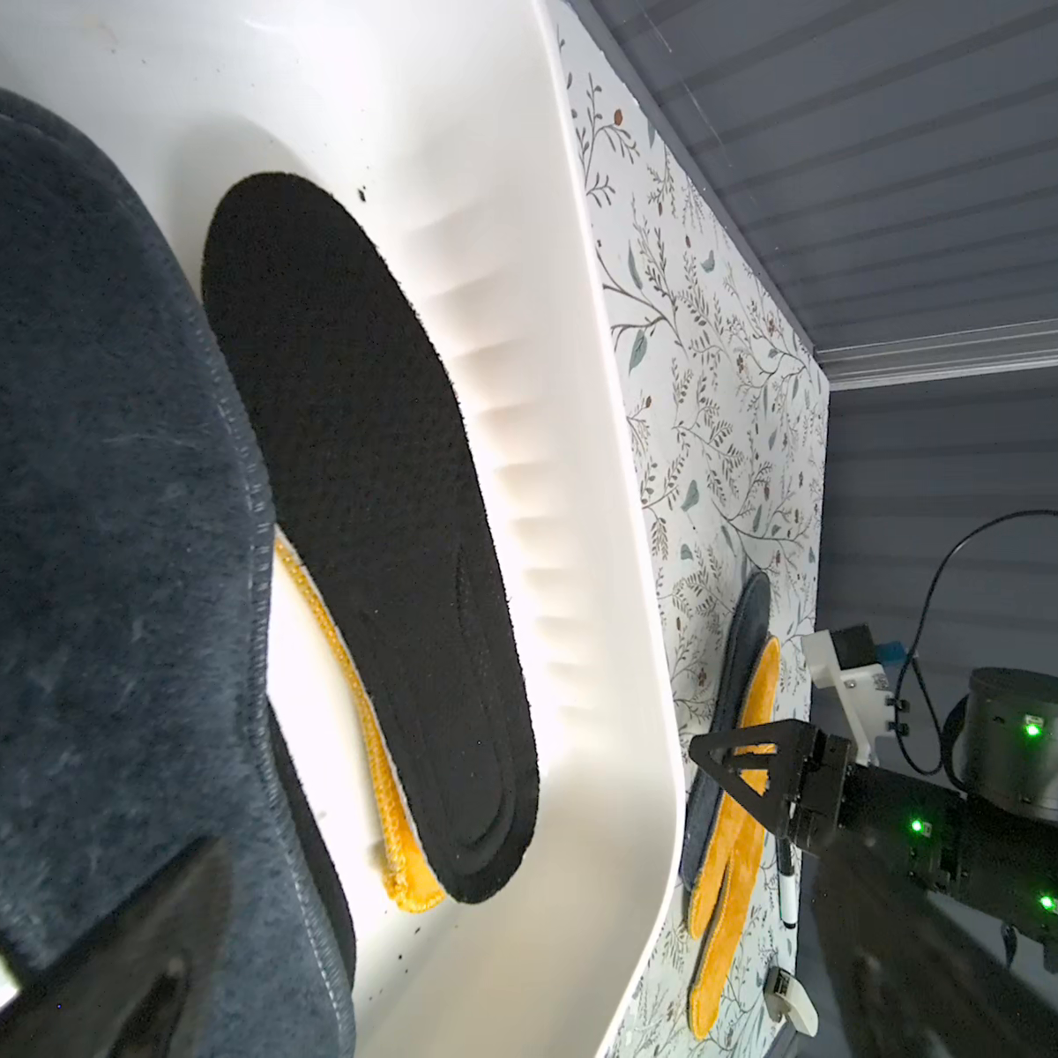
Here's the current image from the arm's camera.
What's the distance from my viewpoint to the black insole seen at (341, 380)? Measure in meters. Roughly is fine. Close to 0.18 meters.
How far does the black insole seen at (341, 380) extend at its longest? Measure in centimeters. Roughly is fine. It's about 23 centimeters long.
